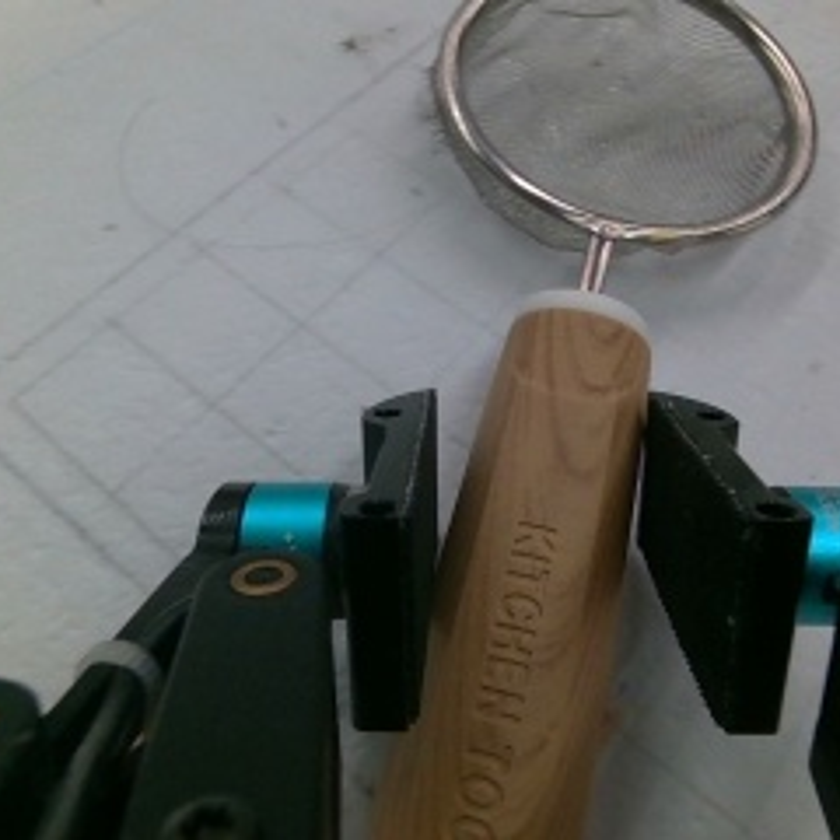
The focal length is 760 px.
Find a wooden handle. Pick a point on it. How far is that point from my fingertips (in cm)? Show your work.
Where the fingertips would meet: pixel (534, 470), depth ≈ 11.4 cm
Wooden handle: pixel (537, 561), depth ≈ 8.1 cm
Forward = object depth - fingertip depth = 8.1 - 11.4 = -3.3 cm
Right of the fingertips ≈ -0.2 cm
Down from the fingertips ≈ 0.8 cm
Distance = √(forward² + right² + down²) = √((-3.3)² + (-0.2)² + 0.8²) = 3.4 cm
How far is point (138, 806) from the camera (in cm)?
4.3
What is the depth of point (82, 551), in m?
0.107
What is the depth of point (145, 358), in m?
0.123
